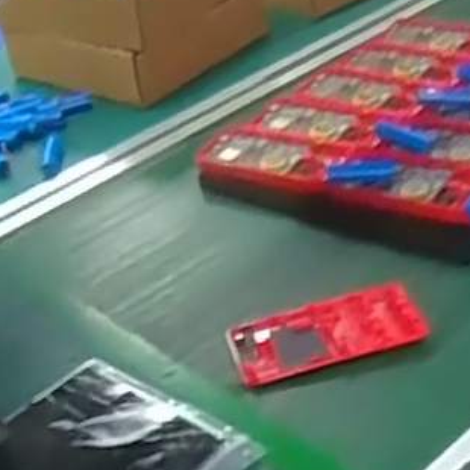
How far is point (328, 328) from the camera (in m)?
0.652
